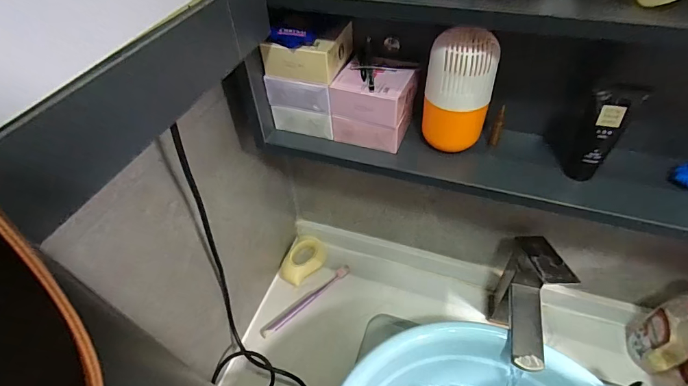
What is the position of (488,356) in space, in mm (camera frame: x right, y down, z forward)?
(202, 228, 533)

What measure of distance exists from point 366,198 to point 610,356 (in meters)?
0.465

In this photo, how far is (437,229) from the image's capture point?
2.149 ft

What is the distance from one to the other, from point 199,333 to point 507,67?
51.3cm

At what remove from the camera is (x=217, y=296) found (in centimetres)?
53.7

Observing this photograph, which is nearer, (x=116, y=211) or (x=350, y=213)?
(x=116, y=211)

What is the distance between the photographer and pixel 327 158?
46.0cm

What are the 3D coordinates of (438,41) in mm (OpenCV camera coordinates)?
(90, -144, 364)

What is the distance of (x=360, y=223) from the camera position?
2.333 feet

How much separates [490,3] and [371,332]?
0.527m

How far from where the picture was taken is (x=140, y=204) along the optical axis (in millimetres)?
364

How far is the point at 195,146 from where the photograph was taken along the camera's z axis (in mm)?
417

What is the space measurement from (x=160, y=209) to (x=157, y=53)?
0.188 meters

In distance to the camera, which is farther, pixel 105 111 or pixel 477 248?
pixel 477 248

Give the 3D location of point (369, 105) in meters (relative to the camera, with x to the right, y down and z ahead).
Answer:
(0.027, -0.092, 0.404)

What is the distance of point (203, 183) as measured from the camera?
1.471 ft

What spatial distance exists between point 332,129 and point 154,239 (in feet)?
0.734

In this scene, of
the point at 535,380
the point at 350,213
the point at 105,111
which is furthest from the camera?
the point at 350,213

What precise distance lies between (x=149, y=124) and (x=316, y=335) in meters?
0.524

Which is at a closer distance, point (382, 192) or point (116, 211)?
point (116, 211)

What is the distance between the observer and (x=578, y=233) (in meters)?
0.576

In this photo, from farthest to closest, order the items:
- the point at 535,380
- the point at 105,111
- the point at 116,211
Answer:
the point at 535,380 → the point at 116,211 → the point at 105,111

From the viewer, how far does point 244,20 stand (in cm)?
32.6
